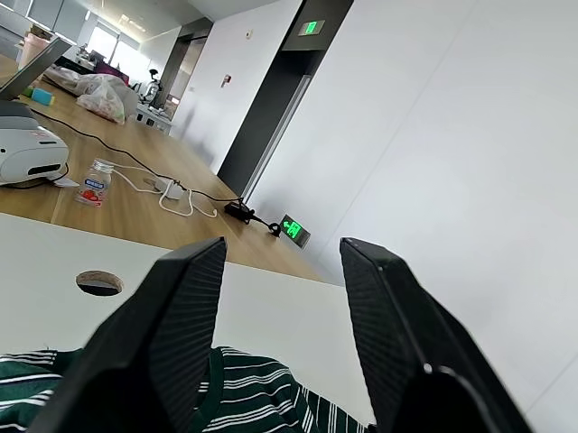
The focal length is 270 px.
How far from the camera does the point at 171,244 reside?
0.506 m

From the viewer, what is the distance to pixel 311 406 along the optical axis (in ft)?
1.036

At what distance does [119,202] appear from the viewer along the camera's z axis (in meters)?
0.542

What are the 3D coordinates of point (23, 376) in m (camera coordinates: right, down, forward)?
(-0.196, 0.107, 0.196)

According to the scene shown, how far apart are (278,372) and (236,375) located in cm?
5.5

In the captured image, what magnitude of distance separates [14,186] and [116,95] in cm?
104.2

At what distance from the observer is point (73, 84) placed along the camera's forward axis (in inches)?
46.87

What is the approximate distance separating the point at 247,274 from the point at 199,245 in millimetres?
475

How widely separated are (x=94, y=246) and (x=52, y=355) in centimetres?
18.9

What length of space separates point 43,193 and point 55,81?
3.705 feet

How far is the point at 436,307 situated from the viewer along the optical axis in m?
0.060

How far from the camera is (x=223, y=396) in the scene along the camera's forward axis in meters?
0.268

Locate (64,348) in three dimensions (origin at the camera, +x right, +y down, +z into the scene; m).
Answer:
(-0.195, 0.102, 0.235)

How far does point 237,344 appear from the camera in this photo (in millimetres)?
354

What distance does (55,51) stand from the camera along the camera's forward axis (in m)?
0.673

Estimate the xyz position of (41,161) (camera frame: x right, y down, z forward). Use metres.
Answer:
(-0.374, -0.104, 0.406)

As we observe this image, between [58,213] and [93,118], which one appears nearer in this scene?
[58,213]

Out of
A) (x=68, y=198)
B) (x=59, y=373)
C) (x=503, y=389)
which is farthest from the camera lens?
(x=68, y=198)

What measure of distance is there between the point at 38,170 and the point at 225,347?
0.392m

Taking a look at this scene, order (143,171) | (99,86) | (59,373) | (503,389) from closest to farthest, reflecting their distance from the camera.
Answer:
(503,389) < (59,373) < (143,171) < (99,86)

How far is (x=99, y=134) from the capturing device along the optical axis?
2.852 feet

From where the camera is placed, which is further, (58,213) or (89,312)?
(58,213)

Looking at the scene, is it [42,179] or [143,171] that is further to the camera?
[143,171]
